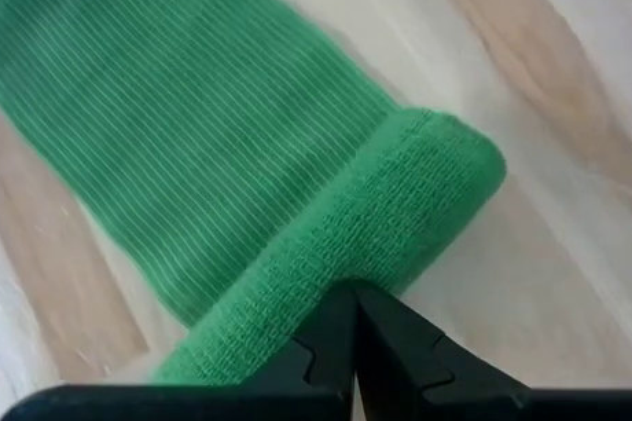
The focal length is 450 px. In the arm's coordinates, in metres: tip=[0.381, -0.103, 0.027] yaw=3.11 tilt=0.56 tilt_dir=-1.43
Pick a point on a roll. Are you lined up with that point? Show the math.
Roll: at (381, 220)
Where the gripper would land: (358, 305)
Gap right in the image: about 0.006 m
Gap up in the image: about 0.020 m
Image right, in the arm's axes = (cos(yaw), sin(yaw)) = (cos(3.11), sin(3.11)) = (-1.000, 0.032)
Image up, in the arm's axes = (-sin(yaw), cos(yaw)) = (-0.032, -1.000)
Move = gap right * image right + gap up * image up = 0.006 * (-1.000, 0.032) + 0.020 * (-0.032, -1.000) = (-0.007, -0.020) m
New position = tip + move = (0.381, -0.103) + (-0.007, -0.020) = (0.374, -0.123) m
Length of the move = sqrt((-0.007)^2 + (-0.020)^2) = 0.021 m
Lined up (within 0.02 m)? 0.021 >= 0.02, so no
